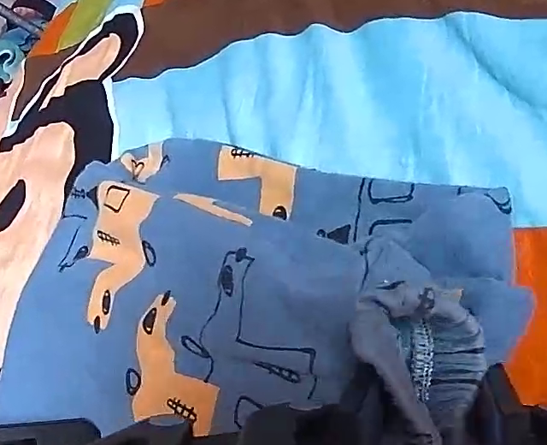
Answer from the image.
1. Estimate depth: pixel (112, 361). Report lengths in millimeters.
217 millimeters
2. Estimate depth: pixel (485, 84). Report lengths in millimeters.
198 millimeters
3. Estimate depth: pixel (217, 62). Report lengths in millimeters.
314 millimeters
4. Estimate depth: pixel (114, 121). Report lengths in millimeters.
362 millimeters
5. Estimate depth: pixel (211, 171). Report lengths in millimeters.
248 millimeters
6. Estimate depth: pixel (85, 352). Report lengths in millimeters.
227 millimeters
